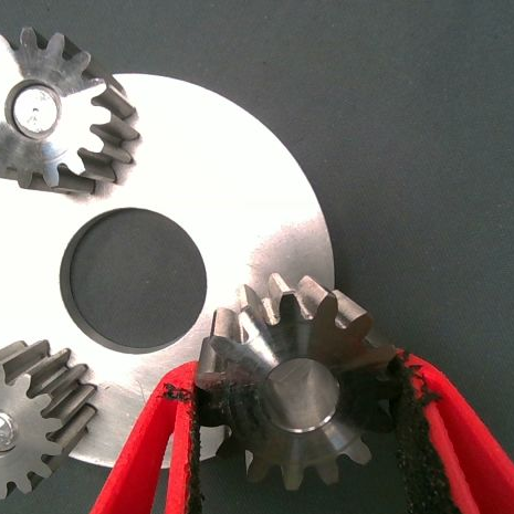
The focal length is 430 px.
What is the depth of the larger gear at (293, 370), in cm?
8.6
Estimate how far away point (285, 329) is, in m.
0.082
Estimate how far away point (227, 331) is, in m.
0.085
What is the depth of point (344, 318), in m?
0.084
